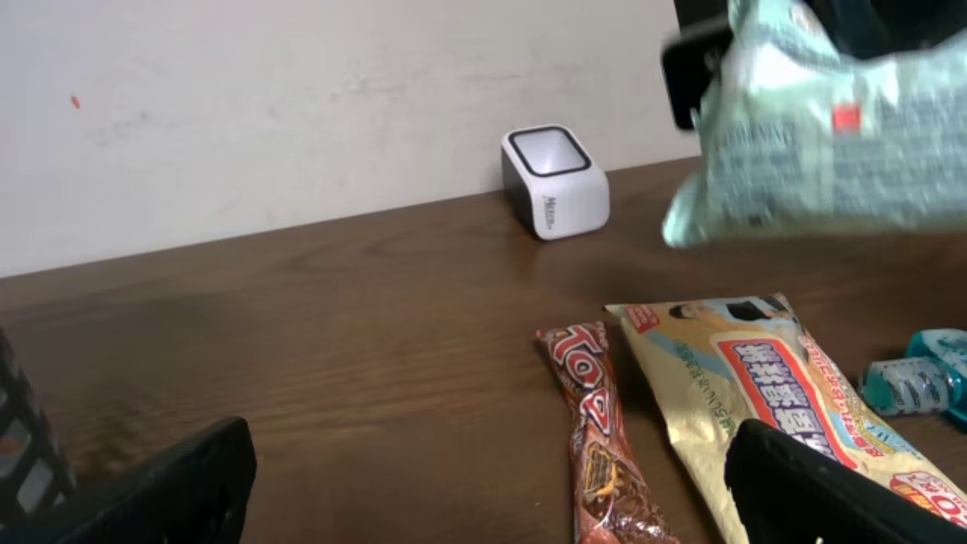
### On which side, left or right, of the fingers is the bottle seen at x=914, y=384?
Right, judging by the image.

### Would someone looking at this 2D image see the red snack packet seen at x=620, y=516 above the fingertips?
No.

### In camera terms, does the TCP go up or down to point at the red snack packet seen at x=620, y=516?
Needs to go down.

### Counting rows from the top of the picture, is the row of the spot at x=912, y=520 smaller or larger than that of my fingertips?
The row number is larger for the spot at x=912, y=520.

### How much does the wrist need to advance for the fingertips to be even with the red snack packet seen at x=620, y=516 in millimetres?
88 millimeters.

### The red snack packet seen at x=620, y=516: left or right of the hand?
Confirmed: right.

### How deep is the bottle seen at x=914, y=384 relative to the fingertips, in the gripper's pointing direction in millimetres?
Estimated 157 millimeters.

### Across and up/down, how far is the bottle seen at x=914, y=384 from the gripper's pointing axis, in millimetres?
Move the gripper 252 millimeters to the right and 112 millimeters down.

